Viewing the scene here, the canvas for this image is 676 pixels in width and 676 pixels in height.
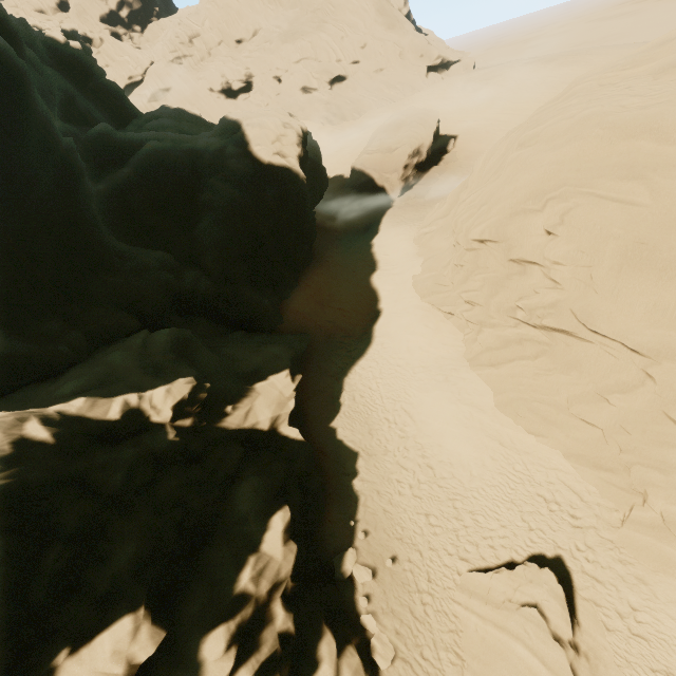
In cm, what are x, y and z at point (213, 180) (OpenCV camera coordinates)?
(-899, -1144, 2448)

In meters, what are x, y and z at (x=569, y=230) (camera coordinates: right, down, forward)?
(7.97, -3.68, 11.62)

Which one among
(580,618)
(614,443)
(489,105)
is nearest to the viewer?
(580,618)

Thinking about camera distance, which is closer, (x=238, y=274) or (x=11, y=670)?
(x=11, y=670)

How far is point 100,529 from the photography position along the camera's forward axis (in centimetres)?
938

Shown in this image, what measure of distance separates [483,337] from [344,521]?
35.8ft

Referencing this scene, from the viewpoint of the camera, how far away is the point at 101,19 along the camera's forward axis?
59.1 meters

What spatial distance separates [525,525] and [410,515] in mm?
4331

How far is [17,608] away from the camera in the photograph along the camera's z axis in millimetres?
7363

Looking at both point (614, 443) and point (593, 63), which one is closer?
point (614, 443)

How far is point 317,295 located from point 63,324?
50.5ft

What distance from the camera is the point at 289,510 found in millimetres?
12586

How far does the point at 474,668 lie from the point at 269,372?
1345 cm

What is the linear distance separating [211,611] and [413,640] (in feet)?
21.5

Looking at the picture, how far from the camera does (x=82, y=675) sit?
24.5 feet

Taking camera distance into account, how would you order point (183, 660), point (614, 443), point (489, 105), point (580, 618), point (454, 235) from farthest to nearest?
point (489, 105), point (454, 235), point (614, 443), point (580, 618), point (183, 660)

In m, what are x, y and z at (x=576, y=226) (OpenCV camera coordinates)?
(7.99, -3.74, 11.34)

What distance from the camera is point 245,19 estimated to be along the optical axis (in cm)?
5531

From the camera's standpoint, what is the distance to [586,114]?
1180 cm

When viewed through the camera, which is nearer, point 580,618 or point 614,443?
point 580,618

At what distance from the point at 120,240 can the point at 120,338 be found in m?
9.41

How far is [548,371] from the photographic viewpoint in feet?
47.3

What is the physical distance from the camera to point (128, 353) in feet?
52.4
